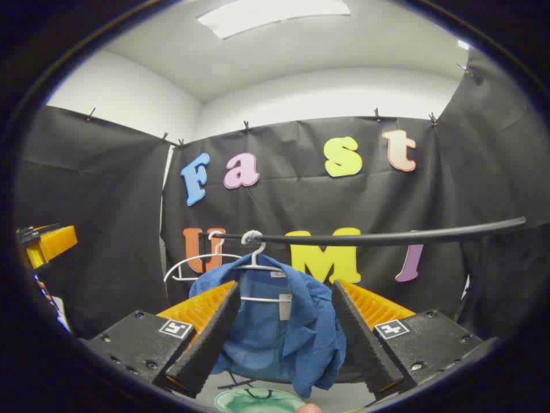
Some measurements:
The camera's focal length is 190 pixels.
what depth is the blue jacket near (286, 333) at
Answer: The camera sees the blue jacket near (286, 333) at a depth of 33.7 cm.
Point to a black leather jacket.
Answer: I can't find the black leather jacket in this picture.
